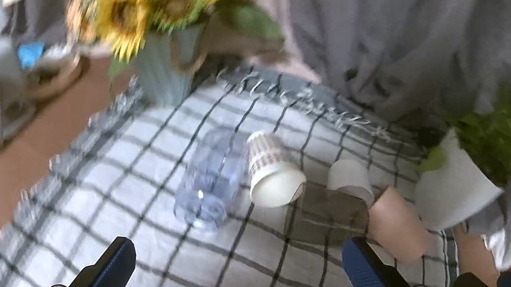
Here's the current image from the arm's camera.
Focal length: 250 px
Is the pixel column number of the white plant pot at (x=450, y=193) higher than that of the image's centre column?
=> Yes.
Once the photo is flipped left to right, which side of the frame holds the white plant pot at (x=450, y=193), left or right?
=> Left.
